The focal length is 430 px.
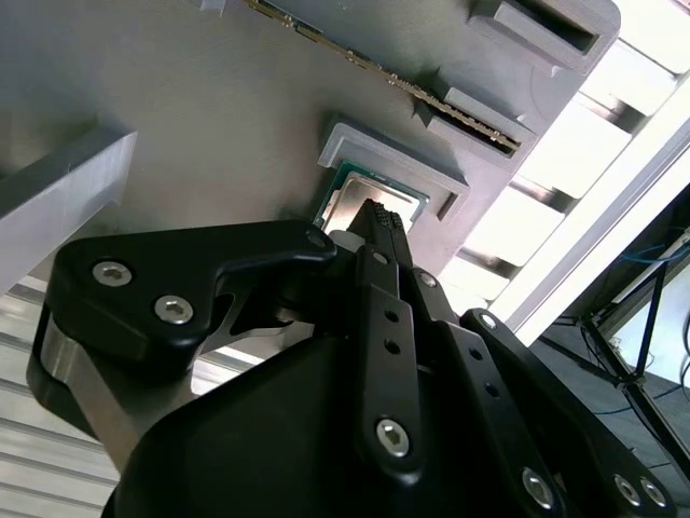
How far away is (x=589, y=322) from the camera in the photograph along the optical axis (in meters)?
1.15

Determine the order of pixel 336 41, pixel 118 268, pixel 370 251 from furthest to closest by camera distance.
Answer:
pixel 336 41 > pixel 370 251 > pixel 118 268

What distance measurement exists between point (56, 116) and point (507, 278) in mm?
207

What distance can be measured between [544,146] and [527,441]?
0.445 ft

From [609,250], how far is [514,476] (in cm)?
17.1

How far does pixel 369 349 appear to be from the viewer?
0.08 m

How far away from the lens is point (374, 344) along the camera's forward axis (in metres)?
0.08

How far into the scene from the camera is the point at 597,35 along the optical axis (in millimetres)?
124

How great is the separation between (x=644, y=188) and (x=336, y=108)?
0.448 ft

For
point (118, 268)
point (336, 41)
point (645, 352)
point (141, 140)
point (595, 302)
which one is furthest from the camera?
point (595, 302)

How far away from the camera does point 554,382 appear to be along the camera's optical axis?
101 millimetres

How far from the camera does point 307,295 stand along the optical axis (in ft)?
0.36

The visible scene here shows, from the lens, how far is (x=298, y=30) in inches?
5.07

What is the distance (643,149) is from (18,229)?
222mm

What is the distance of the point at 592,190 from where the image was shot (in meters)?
0.18

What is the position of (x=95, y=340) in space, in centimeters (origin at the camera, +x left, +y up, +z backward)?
(4.2, -1.4, -7.2)

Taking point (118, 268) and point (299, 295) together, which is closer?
point (118, 268)

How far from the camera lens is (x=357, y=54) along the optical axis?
13.0 cm

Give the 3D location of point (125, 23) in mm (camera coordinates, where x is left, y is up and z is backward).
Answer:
(75, 80, -144)

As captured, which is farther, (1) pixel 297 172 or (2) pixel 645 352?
(2) pixel 645 352

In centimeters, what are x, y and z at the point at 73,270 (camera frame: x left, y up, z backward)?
(4.6, -0.2, -7.3)

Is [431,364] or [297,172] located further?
[297,172]

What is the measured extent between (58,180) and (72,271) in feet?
0.23
